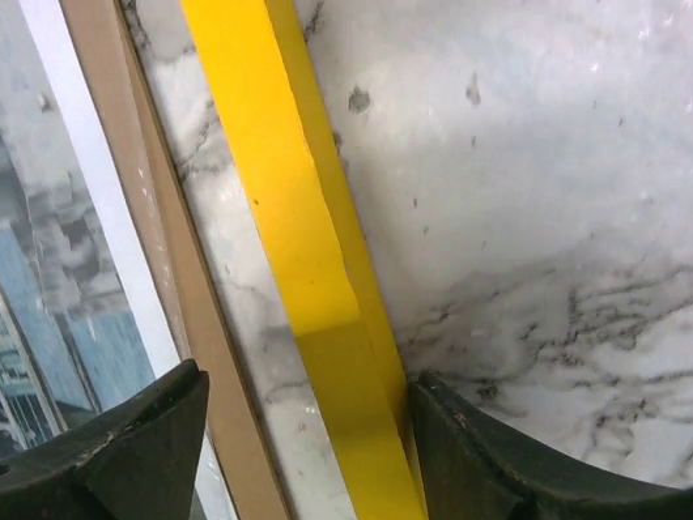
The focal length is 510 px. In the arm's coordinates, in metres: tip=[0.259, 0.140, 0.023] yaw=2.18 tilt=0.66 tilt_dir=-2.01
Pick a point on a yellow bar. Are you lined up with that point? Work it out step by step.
Yellow bar: pixel (250, 42)
Going straight down, the gripper lands at: (321, 370)
Gap right in the image ≈ -0.008 m
Gap up in the image ≈ 0.088 m
Image right, in the arm's axes = (cos(yaw), sin(yaw)) = (cos(2.18), sin(2.18)) = (-0.572, 0.820)
Image up, in the arm's axes = (-sin(yaw), cos(yaw)) = (-0.820, -0.572)
Move = gap right × image right + gap up × image up = -0.008 × (-0.572, 0.820) + 0.088 × (-0.820, -0.572) = (-0.068, -0.057) m
New position = tip + move = (0.259, 0.140) + (-0.068, -0.057) = (0.191, 0.083) m
Length of the move = √((-0.068)² + (-0.057)²) = 0.089 m
Lined up (within 0.02 m)? 0.089 ≥ 0.02, so no
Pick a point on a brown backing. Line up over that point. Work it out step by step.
Brown backing: pixel (119, 90)
Going straight down, the gripper lands at: (321, 370)
Gap right in the image ≈ -0.059 m
Gap up in the image ≈ 0.083 m
Image right, in the arm's axes = (cos(yaw), sin(yaw)) = (cos(2.18), sin(2.18)) = (-0.572, 0.820)
Image up, in the arm's axes = (-sin(yaw), cos(yaw)) = (-0.820, -0.572)
Move = gap right × image right + gap up × image up = -0.059 × (-0.572, 0.820) + 0.083 × (-0.820, -0.572) = (-0.034, -0.096) m
New position = tip + move = (0.259, 0.140) + (-0.034, -0.096) = (0.225, 0.044) m
Length of the move = √((-0.034)² + (-0.096)²) = 0.102 m
Lined up to begin with (within 0.02 m)? 0.102 ≥ 0.02, so no
